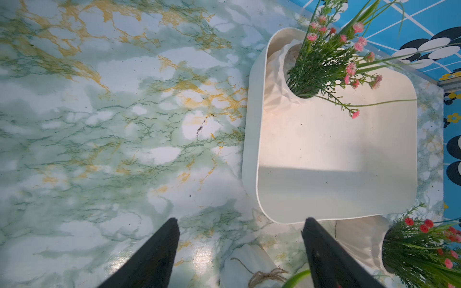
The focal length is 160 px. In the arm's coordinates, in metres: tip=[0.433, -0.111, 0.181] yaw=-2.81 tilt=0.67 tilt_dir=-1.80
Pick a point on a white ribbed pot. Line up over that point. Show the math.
White ribbed pot: at (360, 233)
Where the gripper would land: (196, 179)
Offset right in the picture ≈ 0.295 m
Offset up in the picture ≈ -0.105 m
Picture right, in the arm's axes = (cos(yaw), sin(yaw)) = (cos(-2.81), sin(-2.81)) = (-0.946, -0.326)
Picture up, in the arm's axes = (-sin(yaw), cos(yaw)) = (0.326, -0.946)
Move = offset right * picture right + offset up * picture up = 0.295 * (-0.946, -0.326) + (-0.105) * (0.326, -0.946) = (-0.313, 0.003) m
New position = tip + move = (0.433, -0.111) + (-0.313, 0.003) = (0.120, -0.108) m
Distance to move = sqrt((-0.313)^2 + 0.003^2) = 0.313 m
Lined up already (within 0.02 m)? 0.313 >= 0.02, so no
